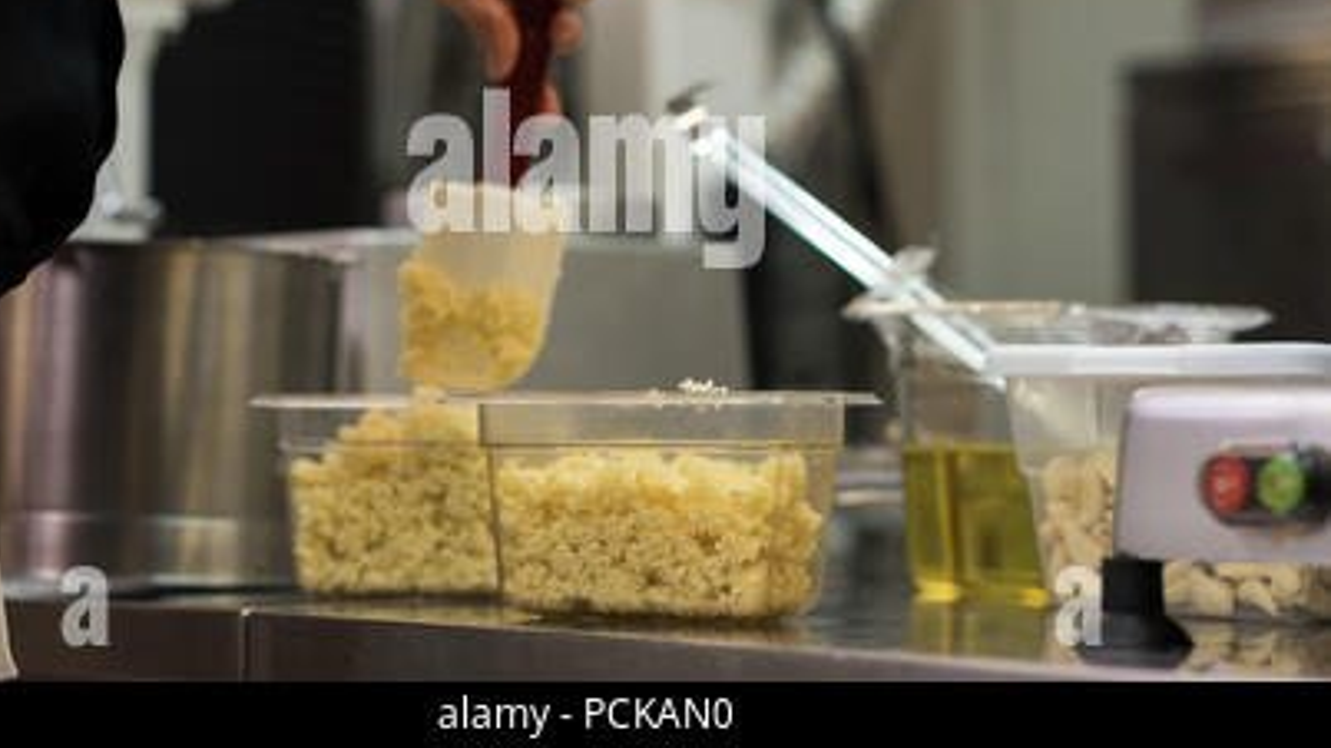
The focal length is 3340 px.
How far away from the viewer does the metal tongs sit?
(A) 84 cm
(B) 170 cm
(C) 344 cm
(B) 170 cm
